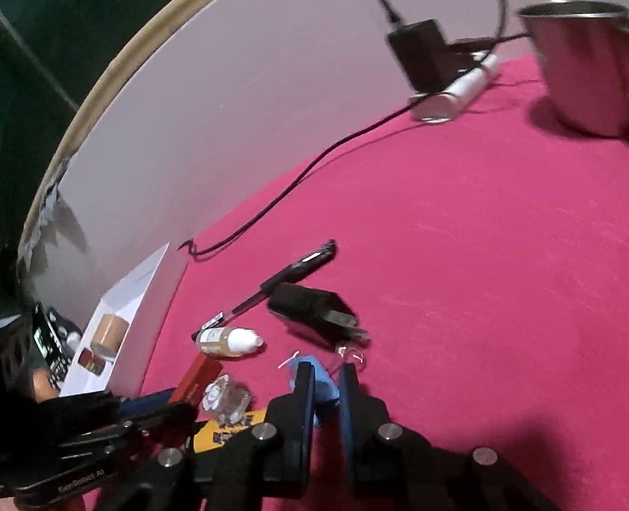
Seen from the camera, of pixel 519,74 and pixel 489,227 the further one is pixel 519,74.
From the look of it, pixel 555,334 is 9cm from the camera.
Depth comparison of pixel 251,395 and pixel 245,39: the farther is pixel 245,39.
In camera coordinates, pixel 186,70 has a depth of 31cm.
Looking through the camera, pixel 169,175 is about 40cm away.
